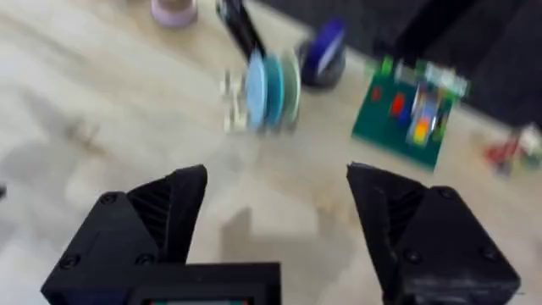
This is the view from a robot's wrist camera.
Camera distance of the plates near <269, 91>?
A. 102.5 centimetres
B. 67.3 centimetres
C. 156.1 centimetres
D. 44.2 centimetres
D
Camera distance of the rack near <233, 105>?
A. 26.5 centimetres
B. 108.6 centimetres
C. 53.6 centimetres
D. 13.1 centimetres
C
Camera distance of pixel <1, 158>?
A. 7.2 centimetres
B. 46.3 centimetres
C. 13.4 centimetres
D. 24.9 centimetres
B
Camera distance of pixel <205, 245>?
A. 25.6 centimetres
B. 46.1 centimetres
B
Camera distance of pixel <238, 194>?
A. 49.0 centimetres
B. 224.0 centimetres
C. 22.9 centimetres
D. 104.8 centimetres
A
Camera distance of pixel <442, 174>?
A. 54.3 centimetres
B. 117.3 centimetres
A
